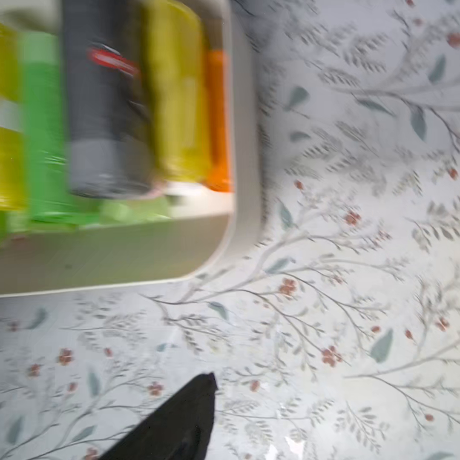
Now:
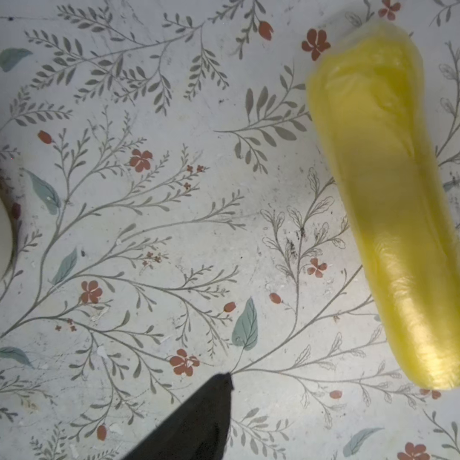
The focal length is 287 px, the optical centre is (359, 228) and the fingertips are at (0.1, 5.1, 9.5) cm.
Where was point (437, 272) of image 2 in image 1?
out of view
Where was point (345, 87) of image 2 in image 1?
out of view
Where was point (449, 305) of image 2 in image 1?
out of view
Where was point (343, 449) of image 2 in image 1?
out of view
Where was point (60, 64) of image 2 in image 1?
[325, 149]
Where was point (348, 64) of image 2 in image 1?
out of view
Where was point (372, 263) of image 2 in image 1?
out of view
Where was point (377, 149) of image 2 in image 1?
out of view
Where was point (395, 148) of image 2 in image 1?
out of view
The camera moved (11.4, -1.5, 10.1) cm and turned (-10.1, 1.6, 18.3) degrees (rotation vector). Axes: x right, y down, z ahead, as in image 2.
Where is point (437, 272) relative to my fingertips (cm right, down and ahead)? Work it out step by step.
Match in image 1: out of view, so can't triangulate
Depth by eye ≈ 13.4 cm
Right of the camera ≈ 3.7 cm
Down from the camera ≈ 1.9 cm
Offset = (right, down, depth) - fingertips = (3.7, 1.9, 13.4) - (0.1, 5.1, 9.5) = (3.6, -3.2, 3.9) cm
Between the fingers? no
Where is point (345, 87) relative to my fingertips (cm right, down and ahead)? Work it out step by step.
Match in image 1: out of view, so can't triangulate
Depth by eye ≈ 12.8 cm
Right of the camera ≈ -0.6 cm
Down from the camera ≈ -5.9 cm
Offset = (right, down, depth) - fingertips = (-0.6, -5.9, 12.8) - (0.1, 5.1, 9.5) = (-0.7, -11.0, 3.3) cm
Between the fingers? no
